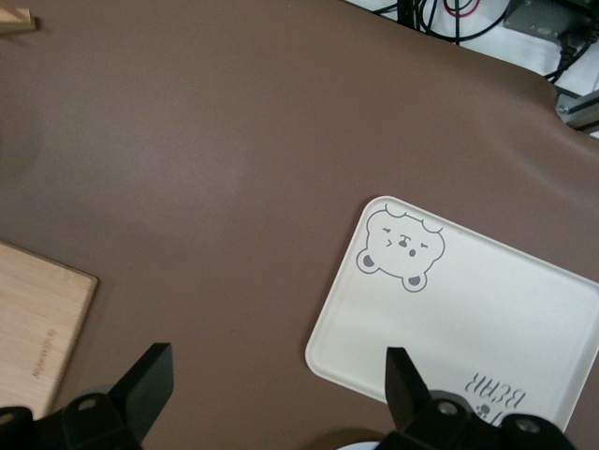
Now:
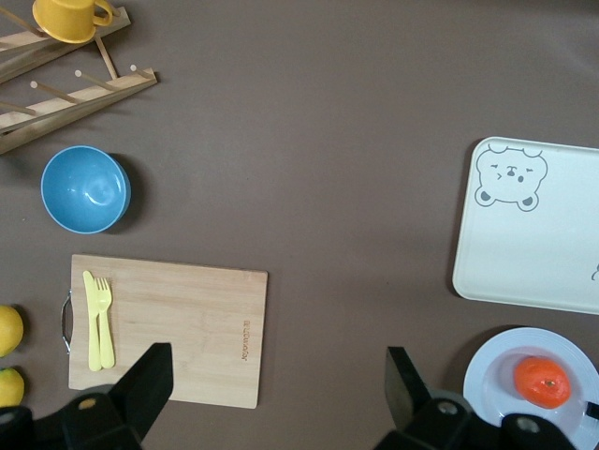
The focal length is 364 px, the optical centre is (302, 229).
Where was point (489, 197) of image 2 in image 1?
[372, 263]
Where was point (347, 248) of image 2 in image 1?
[196, 277]
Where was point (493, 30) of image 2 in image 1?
[420, 83]
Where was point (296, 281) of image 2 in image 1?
[127, 299]
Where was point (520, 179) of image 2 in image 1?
[412, 253]
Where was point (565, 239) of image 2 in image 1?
[446, 336]
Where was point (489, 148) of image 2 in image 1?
[385, 208]
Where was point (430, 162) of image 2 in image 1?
[317, 206]
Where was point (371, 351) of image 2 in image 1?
[192, 406]
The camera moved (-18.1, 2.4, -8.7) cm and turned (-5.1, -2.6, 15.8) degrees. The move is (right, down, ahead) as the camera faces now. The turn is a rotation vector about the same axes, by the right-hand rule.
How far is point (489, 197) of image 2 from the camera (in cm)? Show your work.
In image 1: (372, 263)
Lens distortion: small
With the camera's turn undone = (372, 263) rotated by (5.1, 2.6, -15.8) degrees = (391, 208)
Shift in x = 391 - 489 = -98 px
Pixels from centre = 391 - 302 = 89 px
Depth = (focal length * move right - pixels from centre * move ahead) / shift = (364 * (-18.1) - 89 * (-8.7)) / (-98) = (-6588.4 - (-774.3)) / (-98) = -5814.1 / (-98) = 59.3 cm
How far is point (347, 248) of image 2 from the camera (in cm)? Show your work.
In image 1: (196, 277)
Lens distortion: small
With the camera's turn undone = (196, 277) rotated by (5.1, 2.6, -15.8) degrees = (227, 269)
Shift in x = 227 - 347 = -120 px
Pixels from centre = 227 - 302 = -75 px
Depth = (focal length * move right - pixels from centre * move ahead) / shift = (364 * (-18.1) - (-75) * (-8.7)) / (-120) = (-6588.4 - 652.5) / (-120) = -7240.9 / (-120) = 60.3 cm
